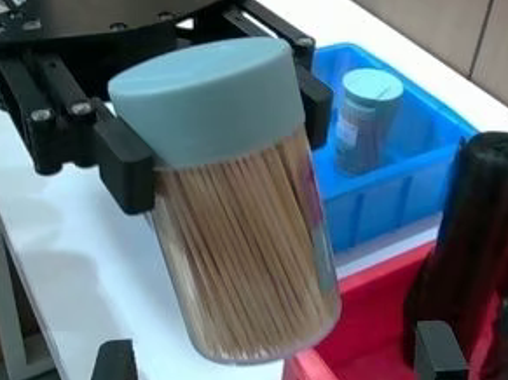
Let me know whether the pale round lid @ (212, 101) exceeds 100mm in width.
no
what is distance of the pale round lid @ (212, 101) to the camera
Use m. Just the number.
0.161
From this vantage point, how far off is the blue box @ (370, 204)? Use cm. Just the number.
50.1
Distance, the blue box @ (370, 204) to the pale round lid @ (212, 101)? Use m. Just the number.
0.357
